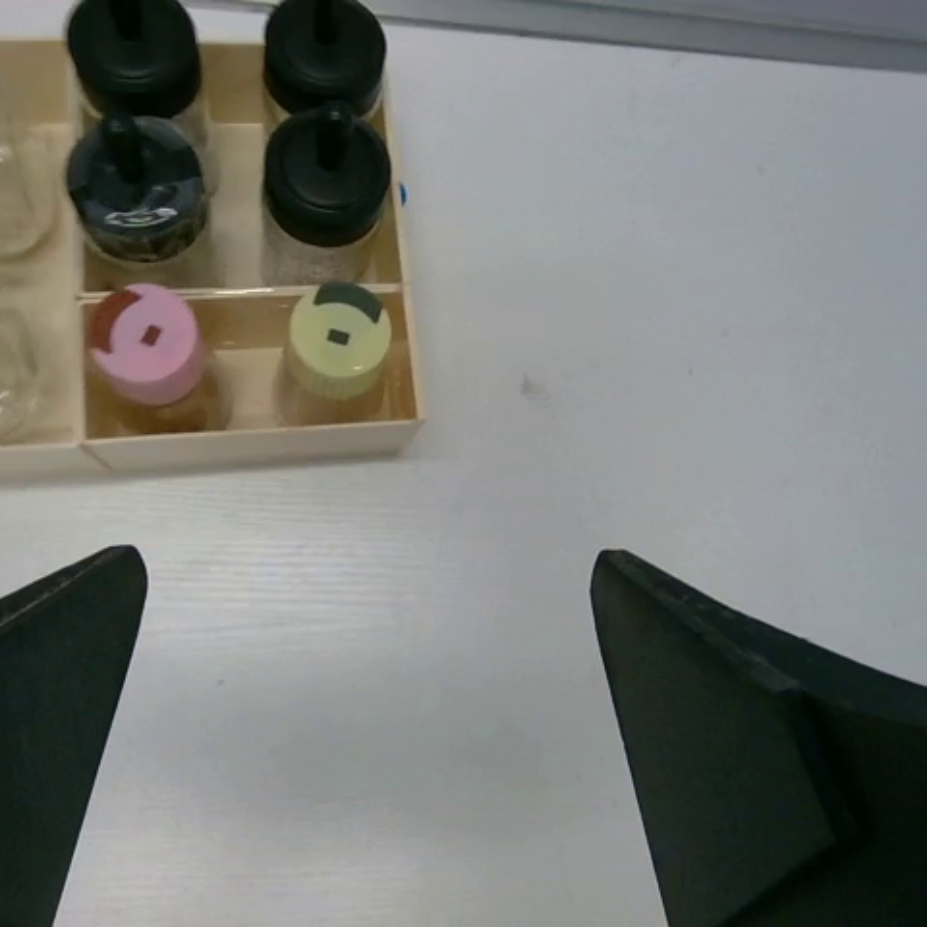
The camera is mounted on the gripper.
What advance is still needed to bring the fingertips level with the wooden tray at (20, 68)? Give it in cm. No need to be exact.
Looks like 37 cm.
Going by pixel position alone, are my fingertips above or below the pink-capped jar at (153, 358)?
The fingertips appear below the pink-capped jar at (153, 358) in the 2D image.
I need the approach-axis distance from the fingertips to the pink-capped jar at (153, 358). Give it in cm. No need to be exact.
17 cm forward.
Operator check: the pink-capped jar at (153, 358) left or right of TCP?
My answer: left.
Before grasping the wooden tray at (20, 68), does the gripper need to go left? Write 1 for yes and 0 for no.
1
